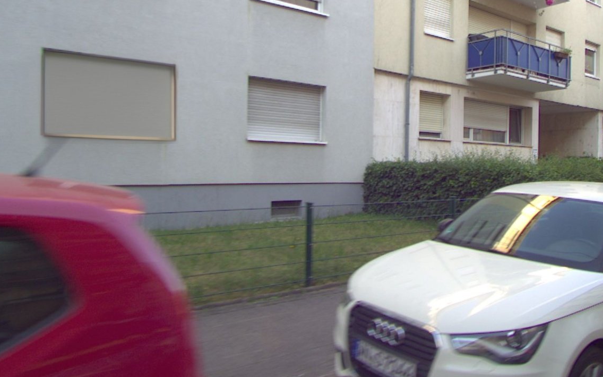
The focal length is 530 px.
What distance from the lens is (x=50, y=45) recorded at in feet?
29.4

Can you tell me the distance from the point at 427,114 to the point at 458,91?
122 cm

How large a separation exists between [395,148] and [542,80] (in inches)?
217

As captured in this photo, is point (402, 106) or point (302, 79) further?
point (402, 106)

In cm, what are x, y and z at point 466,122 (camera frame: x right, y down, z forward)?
(502, -191, 1553)

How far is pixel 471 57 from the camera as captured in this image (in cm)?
1466

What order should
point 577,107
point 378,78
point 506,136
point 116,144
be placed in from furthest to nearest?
point 577,107 > point 506,136 > point 378,78 > point 116,144

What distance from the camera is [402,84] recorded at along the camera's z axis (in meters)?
13.5

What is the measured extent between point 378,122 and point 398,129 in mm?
720

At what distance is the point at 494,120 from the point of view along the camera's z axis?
16.3 m

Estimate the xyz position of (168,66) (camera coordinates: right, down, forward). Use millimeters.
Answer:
(-2424, -2177, 10033)

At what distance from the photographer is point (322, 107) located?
1217cm

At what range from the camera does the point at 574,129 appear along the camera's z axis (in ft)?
67.5

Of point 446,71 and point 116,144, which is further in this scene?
point 446,71

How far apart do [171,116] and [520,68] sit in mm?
12119

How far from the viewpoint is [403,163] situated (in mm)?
11848

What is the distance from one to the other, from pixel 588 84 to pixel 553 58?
4940 mm

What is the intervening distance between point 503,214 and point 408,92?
33.2ft

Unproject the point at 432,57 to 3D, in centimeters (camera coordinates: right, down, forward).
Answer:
(357, -344, 1394)

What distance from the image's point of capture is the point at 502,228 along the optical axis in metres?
4.26

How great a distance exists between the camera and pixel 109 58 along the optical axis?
9647 mm

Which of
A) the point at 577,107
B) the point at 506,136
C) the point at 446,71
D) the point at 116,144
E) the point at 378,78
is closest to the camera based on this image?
the point at 116,144

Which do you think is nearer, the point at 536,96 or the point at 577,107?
the point at 536,96
